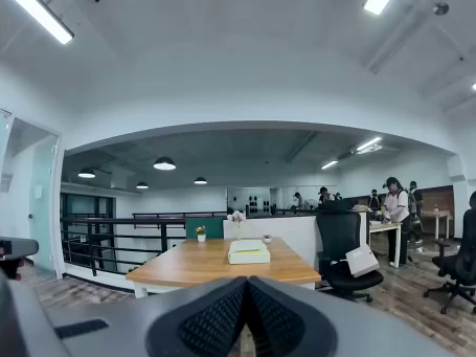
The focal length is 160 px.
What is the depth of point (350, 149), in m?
4.738
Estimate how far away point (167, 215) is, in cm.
629.7
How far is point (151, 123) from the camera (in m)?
1.776
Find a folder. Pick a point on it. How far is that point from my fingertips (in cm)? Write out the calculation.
Where the fingertips would meet: at (240, 273), depth ~ 10.7 cm
Folder: at (248, 251), depth ~ 92.6 cm
Forward = object depth - fingertip depth = 92.6 - 10.7 = 81.9 cm
Right of the fingertips ~ -0.4 cm
Down from the fingertips ~ 26.2 cm
Straight-line distance = sqrt(forward**2 + right**2 + down**2) = sqrt(81.9**2 + (-0.4)**2 + 26.2**2) = 86.0 cm
